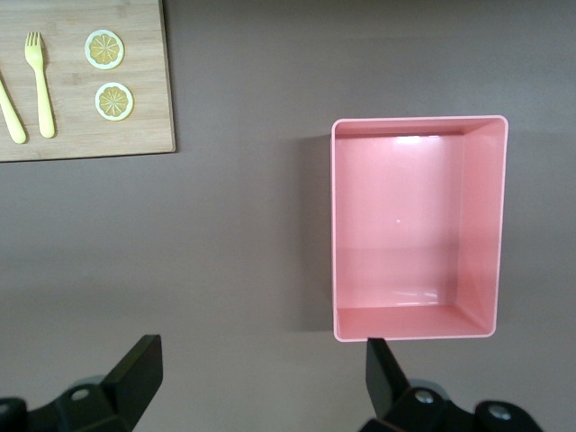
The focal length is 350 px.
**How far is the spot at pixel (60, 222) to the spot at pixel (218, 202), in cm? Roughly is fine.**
27 cm

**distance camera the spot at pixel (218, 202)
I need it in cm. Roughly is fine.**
58 cm

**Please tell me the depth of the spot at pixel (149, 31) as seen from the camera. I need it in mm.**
533 mm

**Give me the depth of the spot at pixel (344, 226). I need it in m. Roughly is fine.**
0.59 m

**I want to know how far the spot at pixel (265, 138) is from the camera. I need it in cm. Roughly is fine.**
57 cm

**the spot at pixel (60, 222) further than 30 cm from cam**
yes

